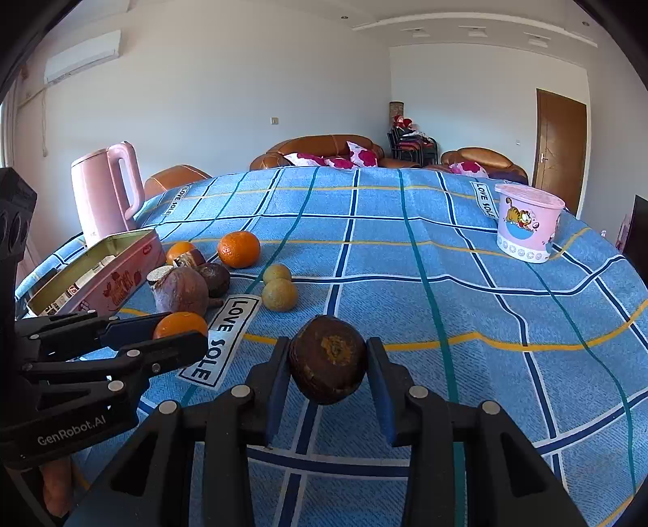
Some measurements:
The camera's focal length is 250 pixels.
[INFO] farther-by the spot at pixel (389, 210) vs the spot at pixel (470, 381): 245 millimeters
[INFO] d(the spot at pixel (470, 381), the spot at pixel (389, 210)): 294 millimeters
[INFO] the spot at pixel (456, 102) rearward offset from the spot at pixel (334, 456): 2735 millimeters
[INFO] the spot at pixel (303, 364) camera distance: 96 millimeters
